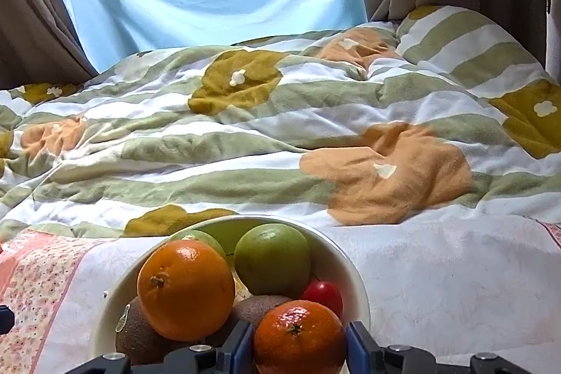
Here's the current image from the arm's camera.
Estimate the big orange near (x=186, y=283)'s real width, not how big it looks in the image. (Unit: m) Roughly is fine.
About 0.06 m.
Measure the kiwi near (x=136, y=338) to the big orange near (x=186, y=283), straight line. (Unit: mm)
About 69 mm.
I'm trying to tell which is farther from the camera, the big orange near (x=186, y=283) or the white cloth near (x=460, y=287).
The white cloth.
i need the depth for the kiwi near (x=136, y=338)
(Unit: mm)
About 243 mm.
